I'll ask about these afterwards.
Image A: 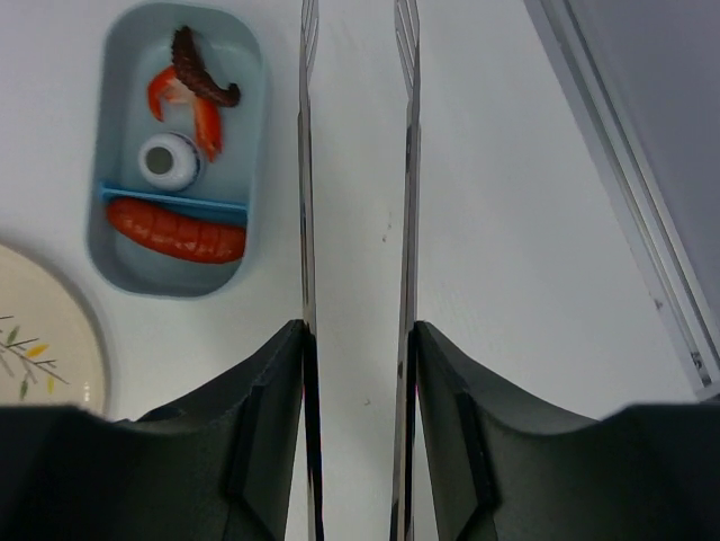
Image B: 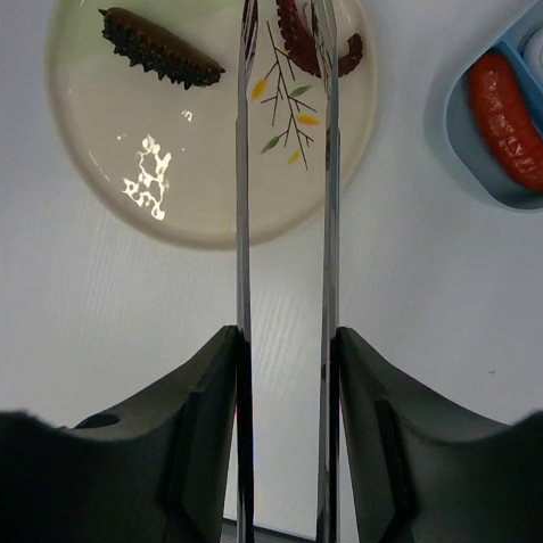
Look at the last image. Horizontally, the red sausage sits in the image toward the right.
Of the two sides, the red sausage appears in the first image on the left.
